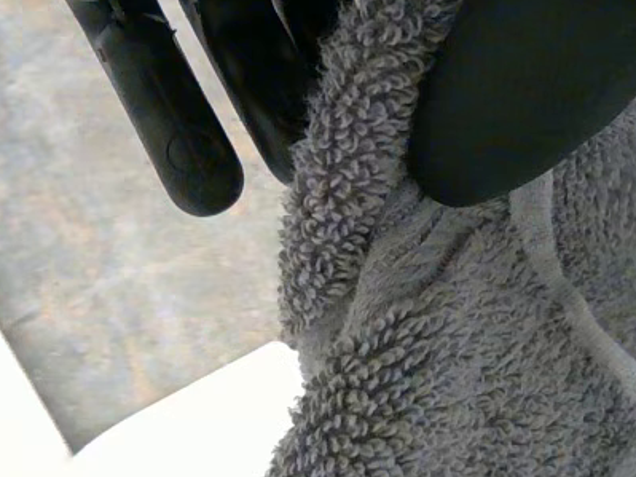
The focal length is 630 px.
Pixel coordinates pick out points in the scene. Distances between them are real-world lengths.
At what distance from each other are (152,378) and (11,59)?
34.4cm

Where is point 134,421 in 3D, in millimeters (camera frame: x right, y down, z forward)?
(-179, 180, 650)

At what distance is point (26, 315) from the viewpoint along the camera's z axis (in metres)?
0.655

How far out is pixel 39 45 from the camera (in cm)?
62.2

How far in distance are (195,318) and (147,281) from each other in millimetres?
61

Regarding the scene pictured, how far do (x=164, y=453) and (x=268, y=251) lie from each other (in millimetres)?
221

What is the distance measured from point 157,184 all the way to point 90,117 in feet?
0.299

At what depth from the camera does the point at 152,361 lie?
2.194 feet

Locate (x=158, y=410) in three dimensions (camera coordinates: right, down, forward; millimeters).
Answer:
(-155, 168, 644)

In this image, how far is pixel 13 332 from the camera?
25.74 inches

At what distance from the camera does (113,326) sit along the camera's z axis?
662mm

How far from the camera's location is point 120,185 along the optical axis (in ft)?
2.113

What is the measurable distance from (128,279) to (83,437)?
16.5 cm

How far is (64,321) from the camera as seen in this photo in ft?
2.159

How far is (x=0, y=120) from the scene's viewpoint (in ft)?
2.064

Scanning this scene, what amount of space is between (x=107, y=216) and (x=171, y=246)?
0.069 meters

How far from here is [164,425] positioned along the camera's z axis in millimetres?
591

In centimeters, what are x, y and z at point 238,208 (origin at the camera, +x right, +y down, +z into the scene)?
(-8.0, -3.2, 65.2)
